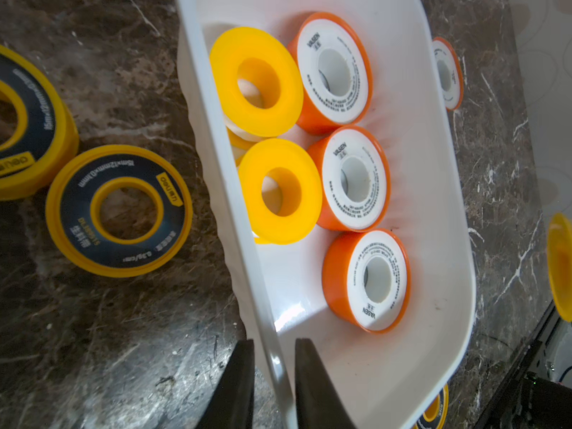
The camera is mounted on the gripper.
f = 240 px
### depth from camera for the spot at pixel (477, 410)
Approx. 0.31 m.

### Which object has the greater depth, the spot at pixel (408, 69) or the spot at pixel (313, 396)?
The spot at pixel (408, 69).

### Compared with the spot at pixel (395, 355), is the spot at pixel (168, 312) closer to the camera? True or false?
True.

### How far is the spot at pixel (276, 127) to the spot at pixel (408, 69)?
Approx. 0.11 m.

